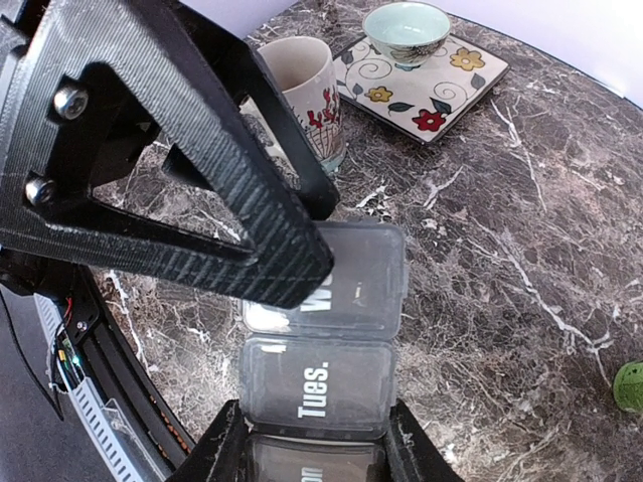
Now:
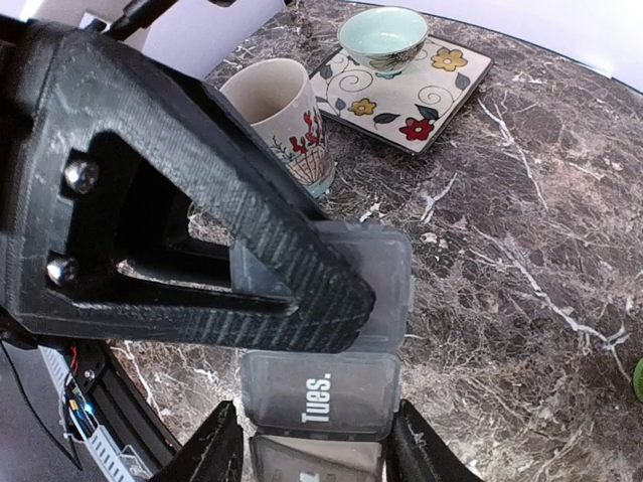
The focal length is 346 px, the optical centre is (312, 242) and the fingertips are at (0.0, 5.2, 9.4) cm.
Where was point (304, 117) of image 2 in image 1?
[323, 93]
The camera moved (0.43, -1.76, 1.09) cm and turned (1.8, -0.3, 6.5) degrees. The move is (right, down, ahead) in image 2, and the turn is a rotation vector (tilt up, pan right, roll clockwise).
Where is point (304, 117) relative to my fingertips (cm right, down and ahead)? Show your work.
Same point in image 1: (323, 93)
Lens distortion: too large to triangulate
Depth: about 28.3 cm
Right of the camera: about -0.7 cm
Down from the camera: about -10.7 cm
Offset = (right, down, depth) - fingertips = (-0.7, -10.7, 28.3) - (0.0, 5.2, 9.4) = (-0.7, -15.9, 18.9) cm
Would closing now pinch that exact spot? no
